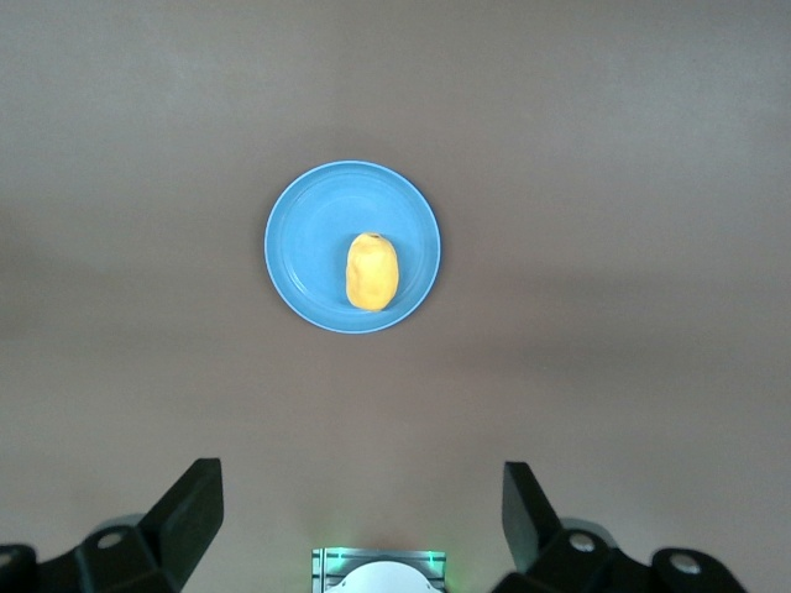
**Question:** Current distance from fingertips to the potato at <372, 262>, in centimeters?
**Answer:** about 36.5 centimeters

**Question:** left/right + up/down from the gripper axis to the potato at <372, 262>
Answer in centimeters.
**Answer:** 1.4 centimeters to the left; 5.7 centimeters up

